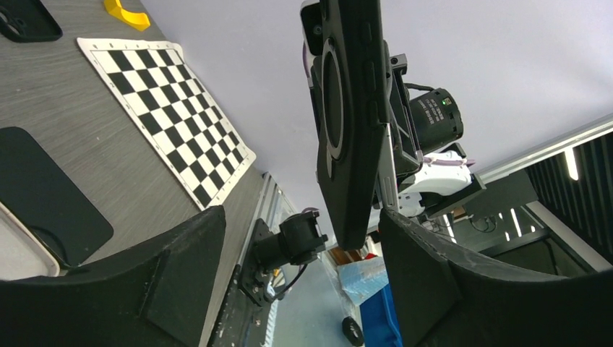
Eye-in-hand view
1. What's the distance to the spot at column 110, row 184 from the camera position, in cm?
39.0 cm from the camera.
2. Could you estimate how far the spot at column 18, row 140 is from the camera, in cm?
It's roughly 30.9 cm from the lens.
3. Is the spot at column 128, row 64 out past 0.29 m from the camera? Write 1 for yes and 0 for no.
1
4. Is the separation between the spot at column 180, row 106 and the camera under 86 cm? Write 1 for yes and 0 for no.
1
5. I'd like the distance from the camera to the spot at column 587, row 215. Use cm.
Maybe 369.8 cm.
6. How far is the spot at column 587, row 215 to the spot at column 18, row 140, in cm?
About 501.1 cm, straight-line.
